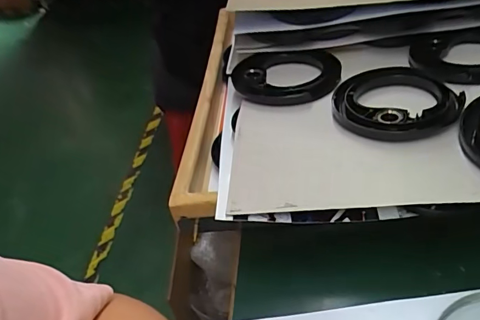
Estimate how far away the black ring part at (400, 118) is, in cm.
45.9
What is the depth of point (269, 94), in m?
0.532
